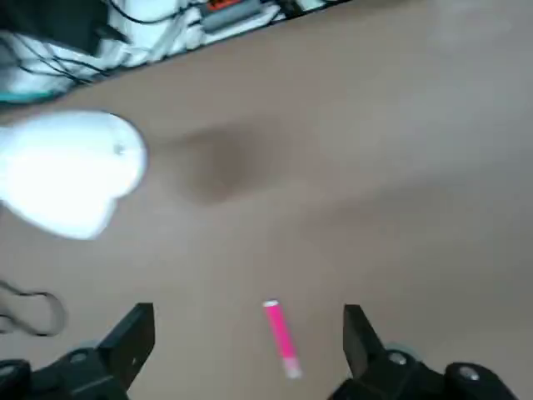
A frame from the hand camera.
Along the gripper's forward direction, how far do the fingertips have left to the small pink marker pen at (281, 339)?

Looks like 0.351 meters.

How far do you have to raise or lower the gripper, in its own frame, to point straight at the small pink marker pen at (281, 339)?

Go 0.218 meters down.

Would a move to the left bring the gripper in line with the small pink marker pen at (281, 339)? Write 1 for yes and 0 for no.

0

